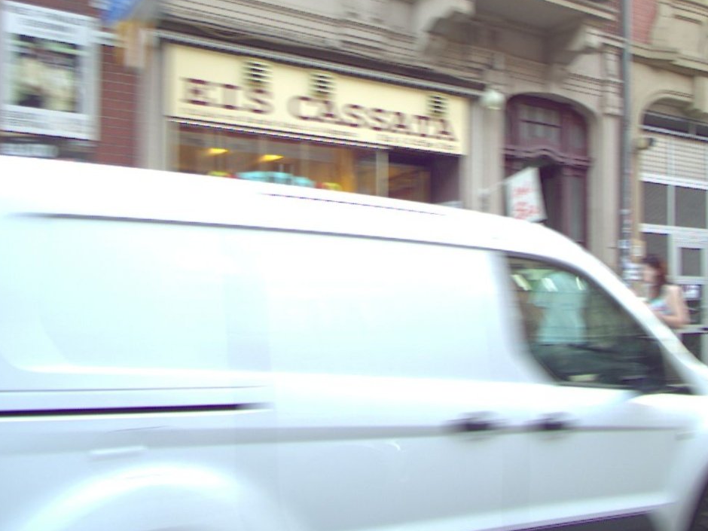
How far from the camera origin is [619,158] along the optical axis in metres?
9.99

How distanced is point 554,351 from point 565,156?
700cm

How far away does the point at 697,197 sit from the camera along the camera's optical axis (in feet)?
38.0

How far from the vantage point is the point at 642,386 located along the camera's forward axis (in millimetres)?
3395

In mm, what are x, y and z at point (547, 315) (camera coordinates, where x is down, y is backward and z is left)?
(194, -3097, -782)

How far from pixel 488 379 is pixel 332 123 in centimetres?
492

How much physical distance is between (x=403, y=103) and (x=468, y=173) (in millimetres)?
1142

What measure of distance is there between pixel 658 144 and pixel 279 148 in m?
6.03

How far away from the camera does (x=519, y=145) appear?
9.25 m

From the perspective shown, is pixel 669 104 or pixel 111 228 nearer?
pixel 111 228

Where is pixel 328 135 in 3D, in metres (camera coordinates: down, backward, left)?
(-1.23, -7.37, 0.27)

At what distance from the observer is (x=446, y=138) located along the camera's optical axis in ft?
27.4

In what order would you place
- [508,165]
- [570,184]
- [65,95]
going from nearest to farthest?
[65,95] < [508,165] < [570,184]

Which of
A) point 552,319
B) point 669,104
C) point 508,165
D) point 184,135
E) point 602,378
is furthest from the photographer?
point 669,104

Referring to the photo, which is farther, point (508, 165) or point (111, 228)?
point (508, 165)

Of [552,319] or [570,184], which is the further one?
[570,184]

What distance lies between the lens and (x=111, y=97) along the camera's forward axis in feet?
20.2

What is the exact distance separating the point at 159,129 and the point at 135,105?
0.29 m

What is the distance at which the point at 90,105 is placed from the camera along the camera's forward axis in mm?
6071

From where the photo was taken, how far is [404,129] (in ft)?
26.2

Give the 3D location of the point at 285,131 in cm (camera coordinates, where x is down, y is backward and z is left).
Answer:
(-125, -717, 68)

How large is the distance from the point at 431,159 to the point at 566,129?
2.40 m

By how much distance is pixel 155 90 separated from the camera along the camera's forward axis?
6.42 metres
